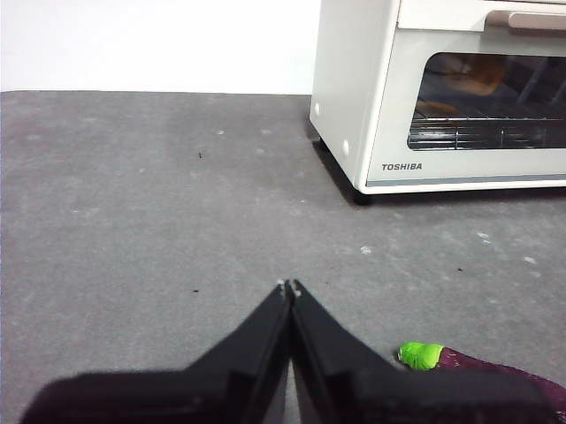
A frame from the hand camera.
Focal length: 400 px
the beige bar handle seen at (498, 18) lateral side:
Right.
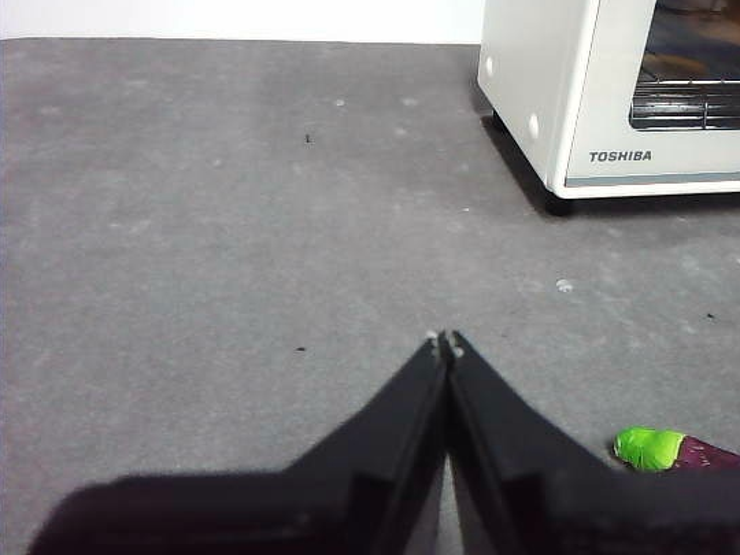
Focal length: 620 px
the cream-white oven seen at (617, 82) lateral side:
Right.
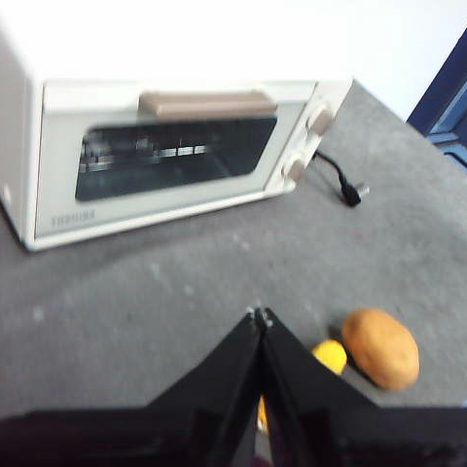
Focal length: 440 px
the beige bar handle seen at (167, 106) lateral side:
Left.
